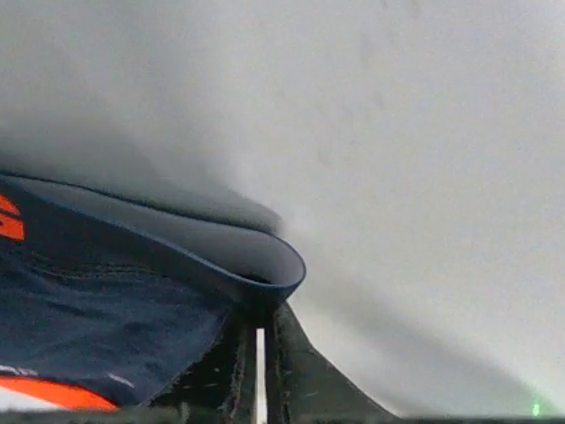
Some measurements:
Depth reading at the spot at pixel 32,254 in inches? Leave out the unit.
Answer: 5.1
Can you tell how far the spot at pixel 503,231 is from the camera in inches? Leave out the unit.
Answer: 4.3
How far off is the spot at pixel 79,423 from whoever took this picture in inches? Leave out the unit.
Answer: 1.3
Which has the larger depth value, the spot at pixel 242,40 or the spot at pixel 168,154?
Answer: spot at pixel 168,154
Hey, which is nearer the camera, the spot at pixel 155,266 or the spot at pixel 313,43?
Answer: spot at pixel 313,43
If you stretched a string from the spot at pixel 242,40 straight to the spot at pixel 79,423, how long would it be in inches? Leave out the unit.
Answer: 2.3
